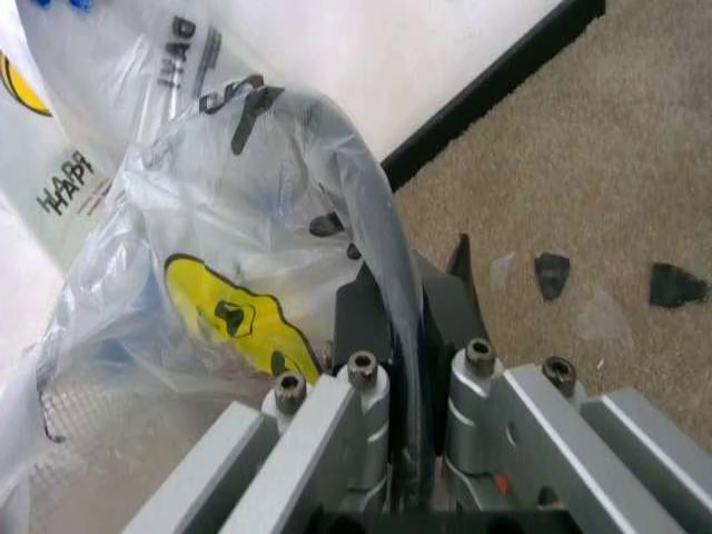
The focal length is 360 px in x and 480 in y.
The distance between the lens and pixel [187, 330] is 17 cm.
The z-distance from the camera to pixel [359, 417] is 8 cm.
From the viewpoint of this photo, pixel [523, 49] is 48 cm away.
Of the pair pixel [139, 304] and pixel [476, 406], the one farther out is pixel [139, 304].
